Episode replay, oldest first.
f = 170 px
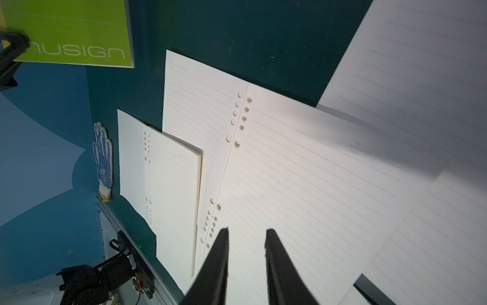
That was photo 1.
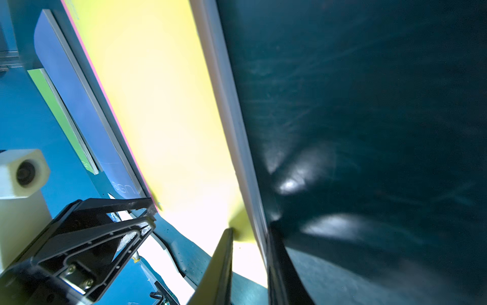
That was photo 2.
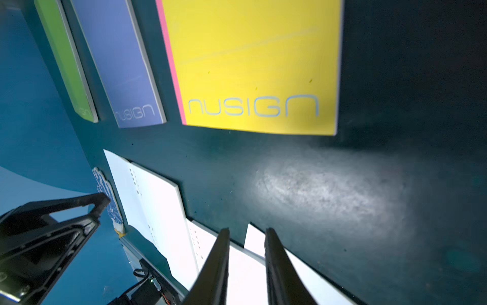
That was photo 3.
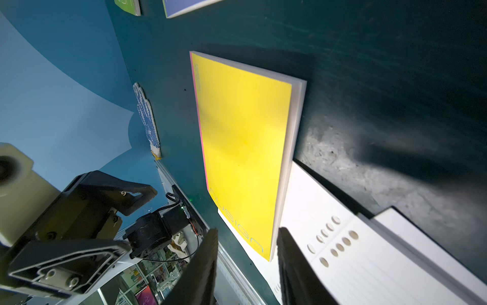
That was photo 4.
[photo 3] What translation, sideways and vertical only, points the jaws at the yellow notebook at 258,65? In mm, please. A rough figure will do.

Lining up the fingers on the yellow notebook at 258,65 means moving them 9 millimetres right and 82 millimetres up.

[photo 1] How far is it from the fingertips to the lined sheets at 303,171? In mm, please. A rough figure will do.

The gap from the gripper tips to the lined sheets at 303,171 is around 83 millimetres.

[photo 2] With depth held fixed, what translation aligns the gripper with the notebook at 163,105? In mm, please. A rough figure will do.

The planar move that aligns the end effector with the notebook at 163,105 is 41 millimetres left and 66 millimetres up.

